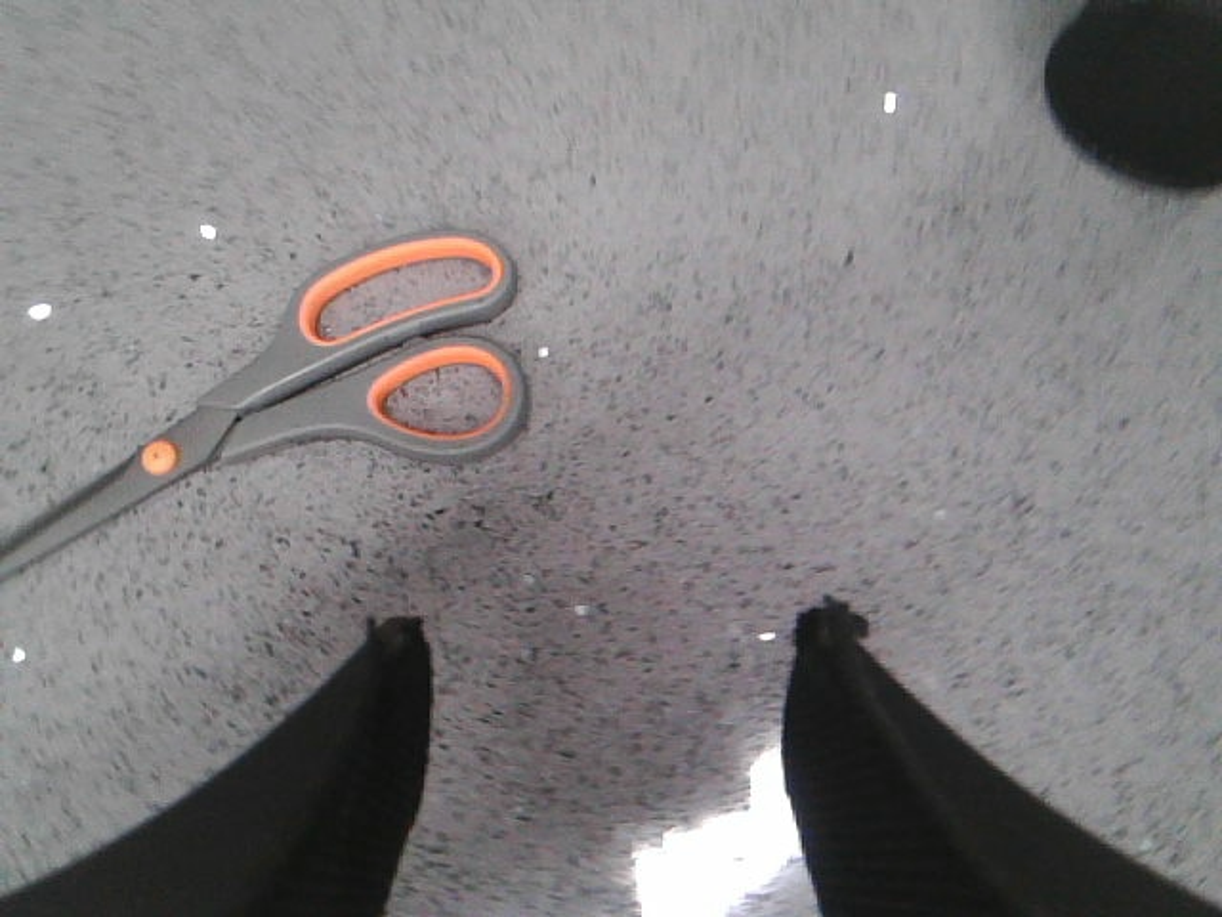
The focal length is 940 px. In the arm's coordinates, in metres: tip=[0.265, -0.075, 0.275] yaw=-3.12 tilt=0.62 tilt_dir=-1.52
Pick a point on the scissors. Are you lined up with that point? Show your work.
Scissors: pixel (298, 392)
Spot straight below the gripper: (602, 679)
Offset right in the image ≈ -0.101 m
Offset up in the image ≈ 0.087 m
Image right, in the arm's axes = (cos(yaw), sin(yaw)) = (cos(-3.12), sin(-3.12)) = (-1.000, -0.022)
Image up, in the arm's axes = (-sin(yaw), cos(yaw)) = (0.022, -1.000)
Move = offset right × image right + offset up × image up = -0.101 × (-1.000, -0.022) + 0.087 × (0.022, -1.000) = (0.103, -0.085) m
New position = tip + move = (0.265, -0.075) + (0.103, -0.085) = (0.368, -0.160) m
Distance to move = √(0.103² + (-0.085)²) = 0.134 m
Lined up (within 0.02 m)? 0.134 ≥ 0.02, so no
